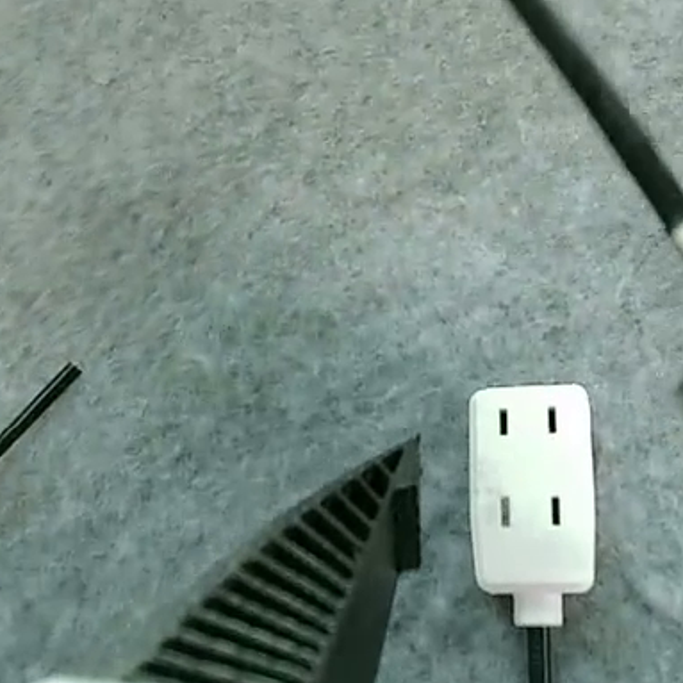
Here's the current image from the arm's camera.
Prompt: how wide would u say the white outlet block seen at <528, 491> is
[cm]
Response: About 2.9 centimeters.

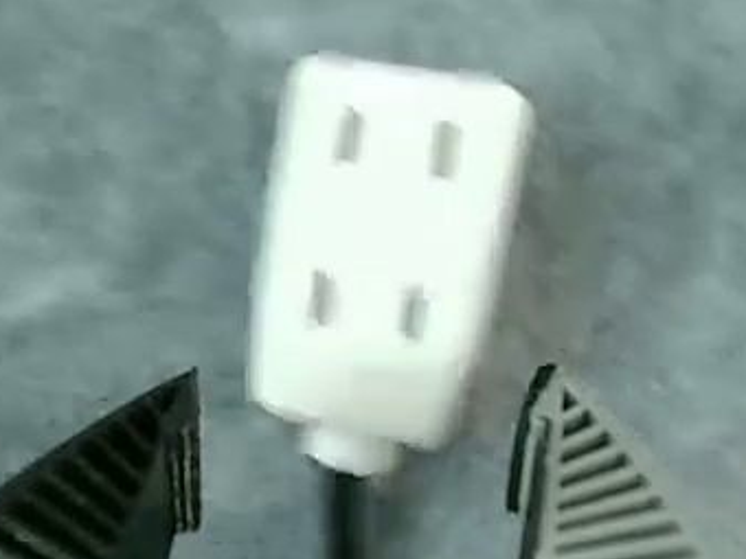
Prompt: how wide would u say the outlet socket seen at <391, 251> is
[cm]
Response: About 3.1 centimeters.

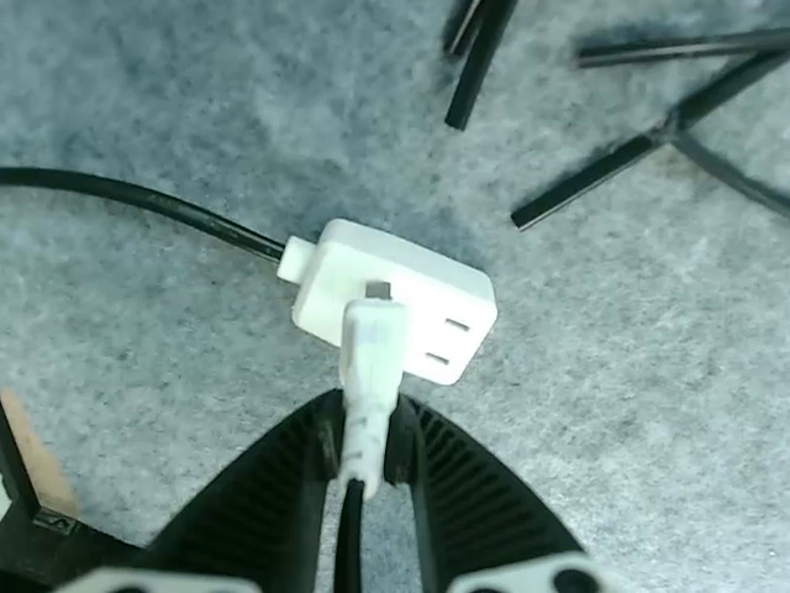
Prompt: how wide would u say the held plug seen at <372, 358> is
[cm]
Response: About 1.1 centimeters.

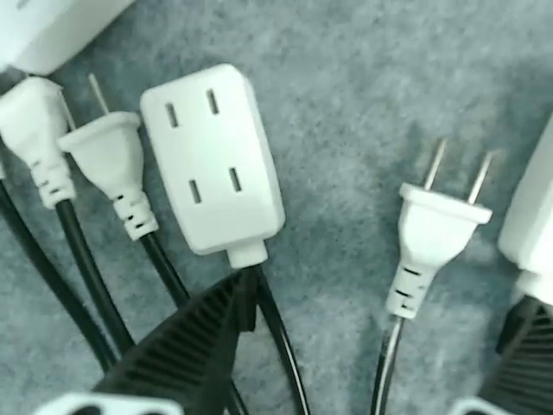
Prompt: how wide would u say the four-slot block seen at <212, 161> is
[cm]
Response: About 3.1 centimeters.

